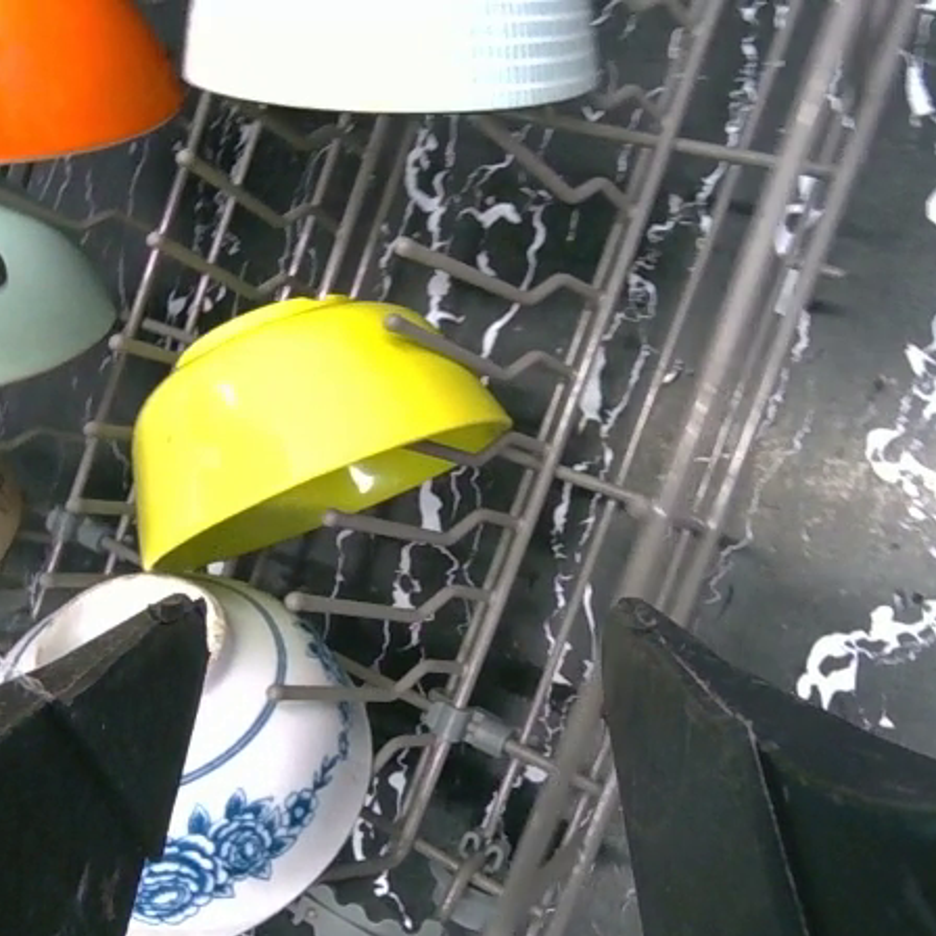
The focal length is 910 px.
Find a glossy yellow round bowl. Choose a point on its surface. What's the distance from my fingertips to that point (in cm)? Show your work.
Where the fingertips would meet: at (396, 618), depth ~ 14.9 cm
Glossy yellow round bowl: at (278, 423), depth ~ 21.8 cm
Ahead = object depth - fingertip depth = 21.8 - 14.9 = 6.9 cm
Right of the fingertips ~ -3.2 cm
Down from the fingertips ~ -3.9 cm
Total distance = sqrt(ahead**2 + right**2 + down**2) = sqrt(6.9**2 + (-3.2)**2 + (-3.9)**2) = 8.5 cm
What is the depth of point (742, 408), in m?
0.309
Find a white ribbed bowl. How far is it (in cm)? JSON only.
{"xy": [385, 57], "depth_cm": 20.2}
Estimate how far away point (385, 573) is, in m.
0.357
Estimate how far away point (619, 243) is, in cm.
32.8
